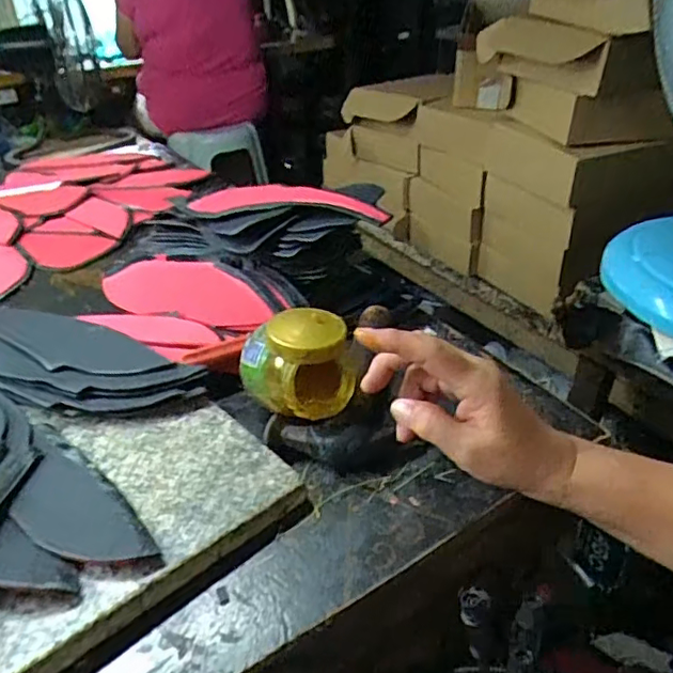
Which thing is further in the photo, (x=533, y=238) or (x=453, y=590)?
(x=533, y=238)

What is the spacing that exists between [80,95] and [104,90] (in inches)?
4.50

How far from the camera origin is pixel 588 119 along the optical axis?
0.822m

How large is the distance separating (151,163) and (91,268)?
37.6cm

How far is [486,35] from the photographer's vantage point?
3.030 ft

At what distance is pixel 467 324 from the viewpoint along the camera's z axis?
126.3 cm

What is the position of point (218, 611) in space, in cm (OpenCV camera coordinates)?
(-6.6, 15.4, 33.7)

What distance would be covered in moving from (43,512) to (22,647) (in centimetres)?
8.4

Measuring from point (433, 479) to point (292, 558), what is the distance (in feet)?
0.360

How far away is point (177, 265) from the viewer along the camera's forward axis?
0.594 meters

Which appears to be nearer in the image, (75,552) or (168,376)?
(75,552)

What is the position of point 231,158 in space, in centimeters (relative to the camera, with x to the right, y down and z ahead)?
(-35.6, -60.2, 203.2)

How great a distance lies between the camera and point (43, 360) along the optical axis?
47.8cm

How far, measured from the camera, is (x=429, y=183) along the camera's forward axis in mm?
1245

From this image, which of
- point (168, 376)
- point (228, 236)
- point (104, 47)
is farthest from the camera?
point (104, 47)

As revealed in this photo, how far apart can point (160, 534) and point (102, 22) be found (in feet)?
7.719

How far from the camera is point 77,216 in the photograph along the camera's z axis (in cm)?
82.9

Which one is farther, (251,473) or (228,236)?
(228,236)

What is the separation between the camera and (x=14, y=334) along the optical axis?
51.8cm

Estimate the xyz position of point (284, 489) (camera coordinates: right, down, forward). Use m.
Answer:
(-0.033, 0.098, 0.385)

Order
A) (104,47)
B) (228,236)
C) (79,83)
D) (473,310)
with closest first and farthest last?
1. (228,236)
2. (473,310)
3. (79,83)
4. (104,47)

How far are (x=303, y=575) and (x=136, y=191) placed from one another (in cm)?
70.8

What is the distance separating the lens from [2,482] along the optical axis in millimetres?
376
